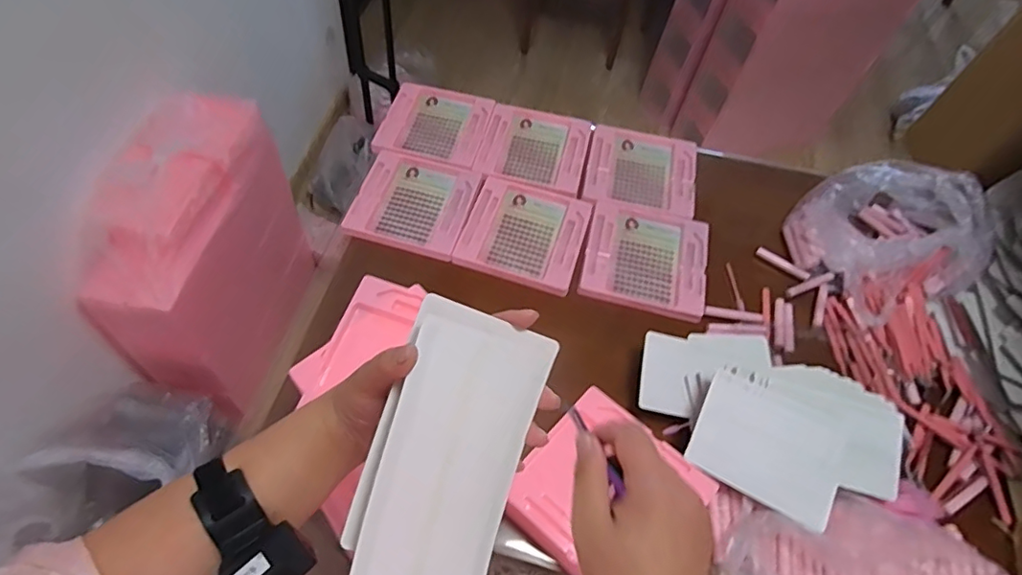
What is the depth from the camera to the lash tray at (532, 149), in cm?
102.1
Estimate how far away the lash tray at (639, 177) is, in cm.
99.7
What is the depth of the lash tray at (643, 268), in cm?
88.7
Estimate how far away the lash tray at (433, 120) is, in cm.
103.9
